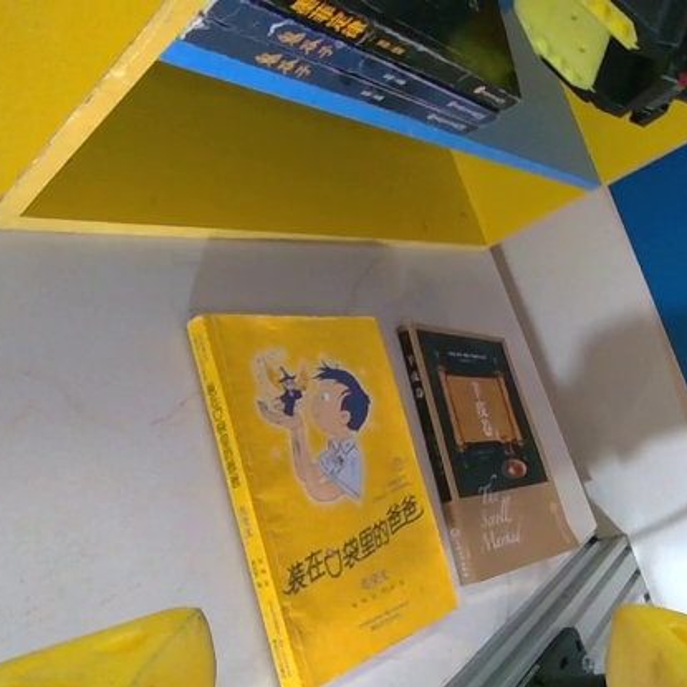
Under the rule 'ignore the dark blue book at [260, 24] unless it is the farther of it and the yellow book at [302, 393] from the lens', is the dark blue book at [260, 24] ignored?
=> yes
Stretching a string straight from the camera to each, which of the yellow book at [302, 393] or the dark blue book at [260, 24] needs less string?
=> the dark blue book
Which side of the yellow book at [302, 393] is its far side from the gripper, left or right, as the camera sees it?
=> left
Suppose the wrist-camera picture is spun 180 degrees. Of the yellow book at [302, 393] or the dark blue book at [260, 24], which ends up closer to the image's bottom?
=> the dark blue book
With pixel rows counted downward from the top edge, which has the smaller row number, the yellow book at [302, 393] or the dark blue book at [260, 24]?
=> the dark blue book
